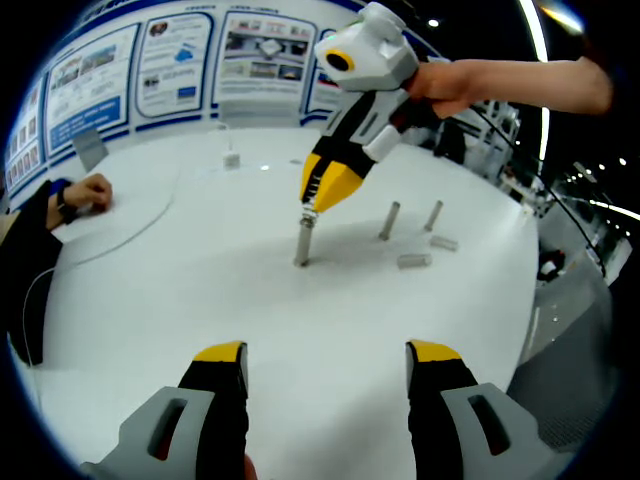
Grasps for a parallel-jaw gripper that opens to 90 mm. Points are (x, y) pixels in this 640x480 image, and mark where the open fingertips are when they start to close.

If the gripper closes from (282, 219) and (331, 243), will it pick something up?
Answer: Yes

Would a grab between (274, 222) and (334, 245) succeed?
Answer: Yes

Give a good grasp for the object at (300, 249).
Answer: [[286, 245], [318, 220]]

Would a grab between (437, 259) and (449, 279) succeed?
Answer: No

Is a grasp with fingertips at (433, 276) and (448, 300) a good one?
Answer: No

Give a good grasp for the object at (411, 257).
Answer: [[409, 250], [425, 273]]

